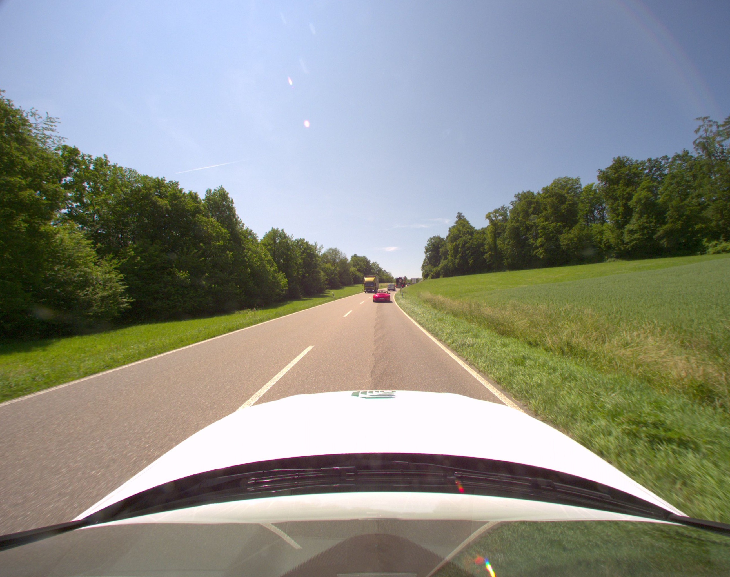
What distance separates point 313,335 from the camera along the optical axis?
9.17 m

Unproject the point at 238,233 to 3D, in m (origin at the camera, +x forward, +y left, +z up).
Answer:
(45.56, 21.96, 8.74)

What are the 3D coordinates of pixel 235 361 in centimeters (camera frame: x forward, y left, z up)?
(581, 287, -157)

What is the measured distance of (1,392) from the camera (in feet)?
14.1

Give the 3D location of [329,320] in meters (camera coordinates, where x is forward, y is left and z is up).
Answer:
(13.46, 2.01, -1.64)

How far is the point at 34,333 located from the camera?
2222 centimetres

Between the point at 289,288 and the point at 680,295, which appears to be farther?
the point at 289,288

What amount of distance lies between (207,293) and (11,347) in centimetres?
1941

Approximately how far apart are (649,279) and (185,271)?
50.9m

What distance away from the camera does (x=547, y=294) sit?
2306 centimetres

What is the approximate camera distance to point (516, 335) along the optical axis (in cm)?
1000

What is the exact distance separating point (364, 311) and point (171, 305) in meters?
24.0

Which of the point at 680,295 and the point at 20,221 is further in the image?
the point at 20,221

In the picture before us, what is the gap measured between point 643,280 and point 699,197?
90.9 meters

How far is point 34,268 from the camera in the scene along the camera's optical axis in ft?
63.6

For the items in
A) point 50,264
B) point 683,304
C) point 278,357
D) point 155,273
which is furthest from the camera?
point 155,273

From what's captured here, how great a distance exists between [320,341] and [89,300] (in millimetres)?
24795

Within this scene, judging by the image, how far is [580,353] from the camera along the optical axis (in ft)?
22.8

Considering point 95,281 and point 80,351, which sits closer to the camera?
point 80,351

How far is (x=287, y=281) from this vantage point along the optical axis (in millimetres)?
60868

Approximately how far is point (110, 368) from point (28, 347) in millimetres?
17798

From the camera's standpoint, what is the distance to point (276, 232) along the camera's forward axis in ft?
215

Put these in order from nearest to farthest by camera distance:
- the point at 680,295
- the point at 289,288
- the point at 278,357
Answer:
the point at 278,357
the point at 680,295
the point at 289,288
